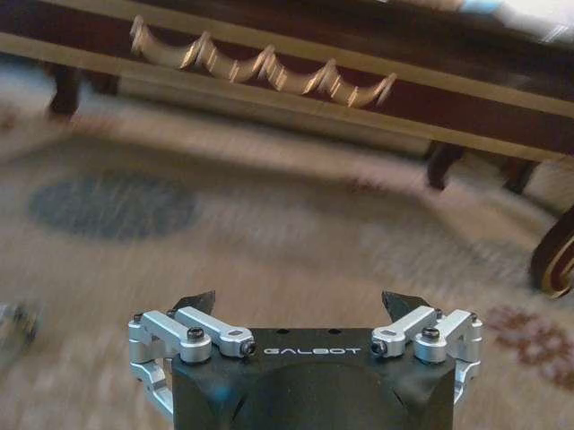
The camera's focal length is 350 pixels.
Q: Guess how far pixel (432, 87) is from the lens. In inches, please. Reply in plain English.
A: In camera coordinates, pixel (432, 87) has a depth of 25 inches.
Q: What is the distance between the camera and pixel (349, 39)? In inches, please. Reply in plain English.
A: Pixel (349, 39) is at a depth of 23 inches.
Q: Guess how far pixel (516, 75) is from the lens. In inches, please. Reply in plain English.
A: The z-distance from the camera to pixel (516, 75) is 25 inches.
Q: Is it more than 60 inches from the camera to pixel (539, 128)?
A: Nope
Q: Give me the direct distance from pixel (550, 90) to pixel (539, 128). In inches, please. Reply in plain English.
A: The straight-line distance between pixel (550, 90) and pixel (539, 128) is 3 inches.
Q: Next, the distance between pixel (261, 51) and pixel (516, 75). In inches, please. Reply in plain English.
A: From pixel (261, 51) to pixel (516, 75) it is 18 inches.
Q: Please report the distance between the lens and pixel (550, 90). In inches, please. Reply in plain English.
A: Pixel (550, 90) lies at roughly 25 inches from the camera.
